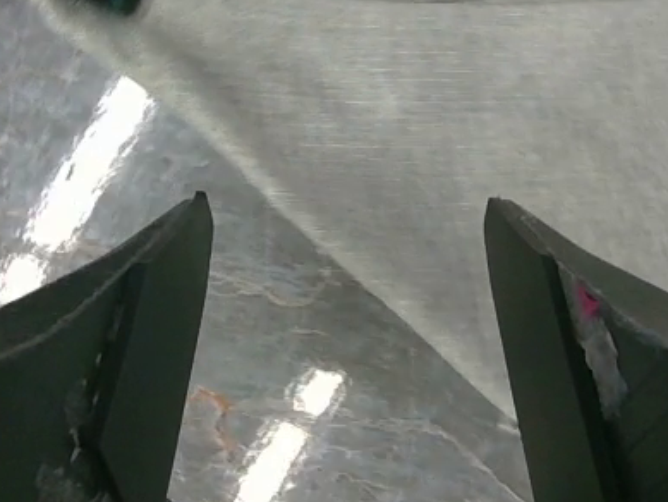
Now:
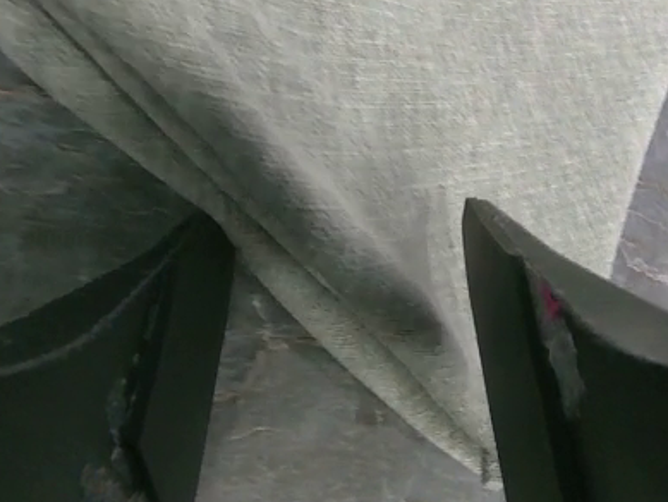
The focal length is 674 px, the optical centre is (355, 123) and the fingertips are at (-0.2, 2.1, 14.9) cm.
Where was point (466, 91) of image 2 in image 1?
[529, 134]
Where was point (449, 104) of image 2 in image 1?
[504, 144]
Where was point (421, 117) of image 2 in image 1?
[474, 154]
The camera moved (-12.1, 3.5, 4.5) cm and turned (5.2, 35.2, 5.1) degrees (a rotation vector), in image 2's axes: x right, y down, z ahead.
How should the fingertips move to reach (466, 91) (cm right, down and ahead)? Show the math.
In image 1: (529, 134)
Lens distortion: small
With the camera's turn undone = (529, 134) rotated by (-5.2, -35.2, -5.1) degrees = (103, 202)
Parallax in x = 103 − 466 = -363 px
Pixels from centre = 103 − 355 = -252 px
Depth = (focal length × move right − pixels from centre × move ahead) ÷ parallax = (674 × (-12.1) − (-252) × 4.5) ÷ (-363) = (-8155.4 − (-1134)) ÷ (-363) = -7021.4 ÷ (-363) = 19.3 cm
Right of the camera = (x − centre x) × depth ÷ focal length = (466 − 355) × 19.3 ÷ 674 = 3.2 cm
Down from the camera = (y − centre y) × depth ÷ focal length = (91 − 123) × 19.3 ÷ 674 = -0.9 cm
Offset = (right, down, depth) − fingertips = (3.2, -0.9, 19.3) − (-0.2, 2.1, 14.9) = (3.4, -3.0, 4.4) cm
Between the fingers? no
